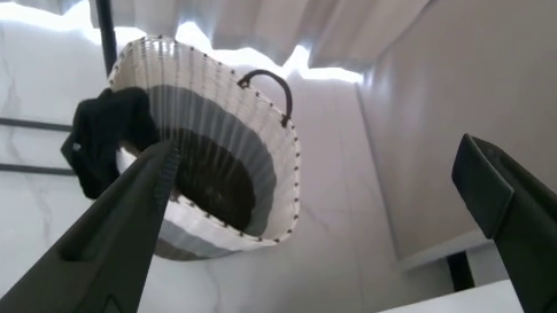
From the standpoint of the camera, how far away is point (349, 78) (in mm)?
1577

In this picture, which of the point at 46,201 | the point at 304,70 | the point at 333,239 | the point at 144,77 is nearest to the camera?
the point at 144,77

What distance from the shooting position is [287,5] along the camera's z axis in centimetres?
126.5

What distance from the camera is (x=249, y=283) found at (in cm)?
107.4

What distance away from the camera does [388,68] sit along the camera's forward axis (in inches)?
55.76

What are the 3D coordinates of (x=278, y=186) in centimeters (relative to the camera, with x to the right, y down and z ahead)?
(0.0, 6.7, 85.5)

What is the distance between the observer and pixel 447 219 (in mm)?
1064

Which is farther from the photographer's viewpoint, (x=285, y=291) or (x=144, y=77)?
(x=285, y=291)

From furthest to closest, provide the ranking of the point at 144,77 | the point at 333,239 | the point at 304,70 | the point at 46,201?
the point at 304,70
the point at 333,239
the point at 46,201
the point at 144,77

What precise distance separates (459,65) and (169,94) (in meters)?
0.839

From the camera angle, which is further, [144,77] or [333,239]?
[333,239]

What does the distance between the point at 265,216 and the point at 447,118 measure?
0.654m

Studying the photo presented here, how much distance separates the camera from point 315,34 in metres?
1.412

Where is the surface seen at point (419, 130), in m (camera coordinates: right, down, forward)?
(0.465, -0.088, 1.221)

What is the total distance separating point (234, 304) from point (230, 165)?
0.386 metres

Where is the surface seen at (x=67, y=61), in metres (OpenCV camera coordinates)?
(-0.692, -0.313, 1.236)

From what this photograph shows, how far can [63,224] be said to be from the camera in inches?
39.66

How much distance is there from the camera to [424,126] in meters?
1.202

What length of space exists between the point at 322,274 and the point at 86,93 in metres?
0.938

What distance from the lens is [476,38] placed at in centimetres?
106.6

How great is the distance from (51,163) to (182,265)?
1.554 feet

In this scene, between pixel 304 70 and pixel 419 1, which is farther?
pixel 304 70

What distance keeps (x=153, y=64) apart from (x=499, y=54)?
89.3cm
